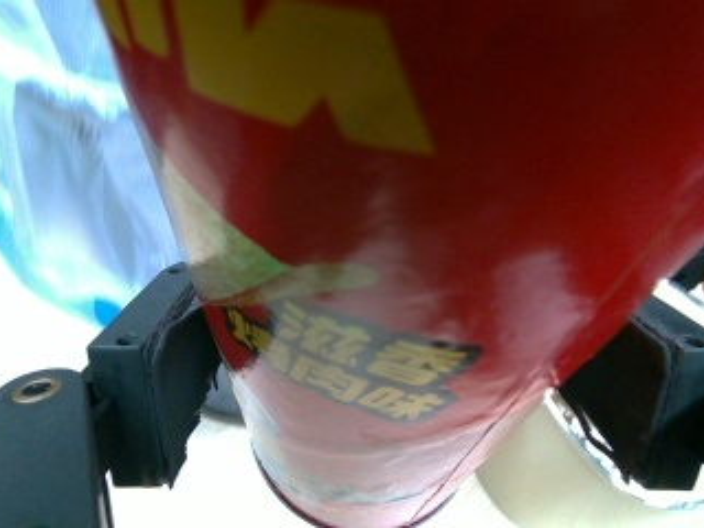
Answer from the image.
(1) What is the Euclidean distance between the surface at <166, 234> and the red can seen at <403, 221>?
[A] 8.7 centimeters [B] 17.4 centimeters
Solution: B
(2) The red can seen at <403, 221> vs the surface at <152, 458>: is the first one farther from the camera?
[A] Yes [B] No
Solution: B
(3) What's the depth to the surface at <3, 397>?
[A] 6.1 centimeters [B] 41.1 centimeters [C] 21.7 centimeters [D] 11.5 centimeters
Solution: A
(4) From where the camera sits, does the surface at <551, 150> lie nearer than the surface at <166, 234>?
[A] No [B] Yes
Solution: B
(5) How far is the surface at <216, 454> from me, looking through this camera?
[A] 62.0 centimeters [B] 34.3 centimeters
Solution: B
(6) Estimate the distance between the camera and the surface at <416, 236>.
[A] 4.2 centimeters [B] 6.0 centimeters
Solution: A
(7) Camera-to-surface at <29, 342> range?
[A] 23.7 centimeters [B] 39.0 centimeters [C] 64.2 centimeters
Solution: B
